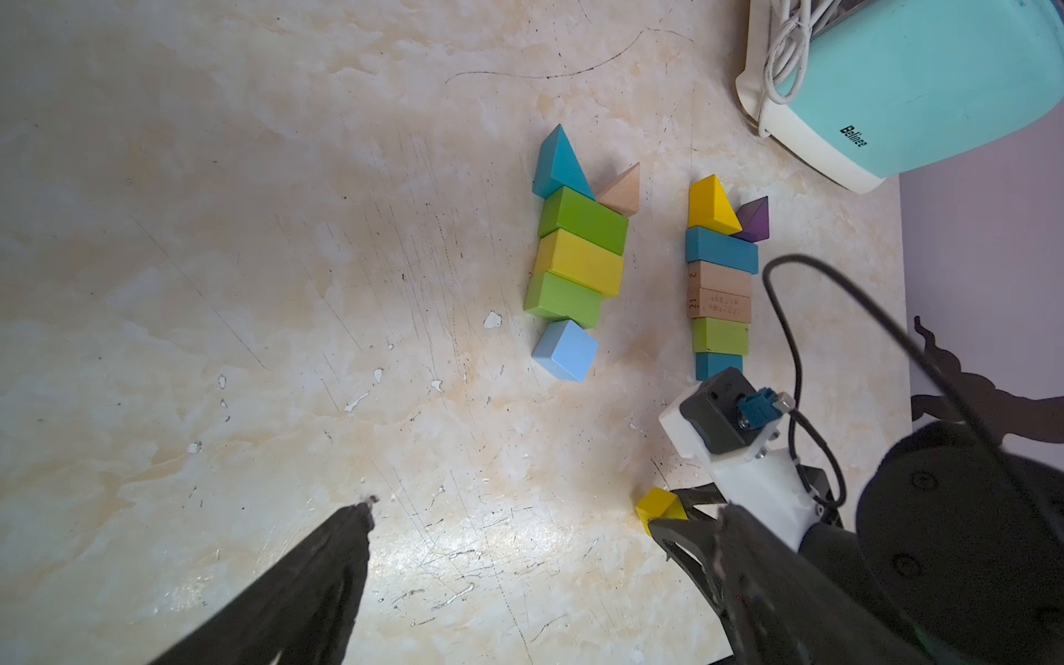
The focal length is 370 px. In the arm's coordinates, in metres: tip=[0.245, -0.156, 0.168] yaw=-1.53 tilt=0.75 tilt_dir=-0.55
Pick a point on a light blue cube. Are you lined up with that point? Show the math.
Light blue cube: at (567, 349)
Going straight down, the gripper lands at: (420, 435)
Error right in the image: about 0.089 m
Error up in the image: about 0.050 m
Image right, in the arm's axes = (cos(yaw), sin(yaw)) = (cos(-1.53), sin(-1.53)) = (0.041, -0.999)
Image up, in the arm's axes = (-sin(yaw), cos(yaw)) = (0.999, 0.041)
Move = error right * image right + error up * image up = 0.089 * (0.041, -0.999) + 0.050 * (0.999, 0.041) = (0.054, -0.087) m
Target = tip + move = (0.245, -0.156) + (0.054, -0.087) = (0.299, -0.243) m
Length of the move = sqrt(0.054^2 + (-0.087)^2) = 0.102 m
Lined up (within 0.02 m)? 0.102 >= 0.02, so no
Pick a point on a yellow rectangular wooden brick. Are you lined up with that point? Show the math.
Yellow rectangular wooden brick: at (571, 257)
Going straight down, the gripper lands at: (420, 435)
Error right in the image: about 0.093 m
Error up in the image: about 0.111 m
Image right, in the arm's axes = (cos(yaw), sin(yaw)) = (cos(-1.53), sin(-1.53)) = (0.041, -0.999)
Image up, in the arm's axes = (-sin(yaw), cos(yaw)) = (0.999, 0.041)
Move = error right * image right + error up * image up = 0.093 * (0.041, -0.999) + 0.111 * (0.999, 0.041) = (0.115, -0.088) m
Target = tip + move = (0.245, -0.156) + (0.115, -0.088) = (0.360, -0.244) m
Length of the move = sqrt(0.115^2 + (-0.088)^2) = 0.145 m
Lined up (within 0.02 m)? 0.145 >= 0.02, so no
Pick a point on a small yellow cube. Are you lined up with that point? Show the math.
Small yellow cube: at (659, 504)
Going straight down, the gripper lands at: (420, 435)
Error right in the image: about 0.183 m
Error up in the image: about -0.061 m
Image right, in the arm's axes = (cos(yaw), sin(yaw)) = (cos(-1.53), sin(-1.53)) = (0.041, -0.999)
Image up, in the arm's axes = (-sin(yaw), cos(yaw)) = (0.999, 0.041)
Move = error right * image right + error up * image up = 0.183 * (0.041, -0.999) + (-0.061) * (0.999, 0.041) = (-0.053, -0.185) m
Target = tip + move = (0.245, -0.156) + (-0.053, -0.185) = (0.192, -0.341) m
Length of the move = sqrt((-0.053)^2 + (-0.185)^2) = 0.192 m
Lined up (within 0.02 m)? 0.192 >= 0.02, so no
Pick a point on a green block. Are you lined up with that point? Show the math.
Green block: at (574, 213)
Going straight down, the gripper lands at: (420, 435)
Error right in the image: about 0.095 m
Error up in the image: about 0.141 m
Image right, in the arm's axes = (cos(yaw), sin(yaw)) = (cos(-1.53), sin(-1.53)) = (0.041, -0.999)
Image up, in the arm's axes = (-sin(yaw), cos(yaw)) = (0.999, 0.041)
Move = error right * image right + error up * image up = 0.095 * (0.041, -0.999) + 0.141 * (0.999, 0.041) = (0.145, -0.089) m
Target = tip + move = (0.245, -0.156) + (0.145, -0.089) = (0.390, -0.245) m
Length of the move = sqrt(0.145^2 + (-0.089)^2) = 0.170 m
Lined up (within 0.02 m)? 0.170 >= 0.02, so no
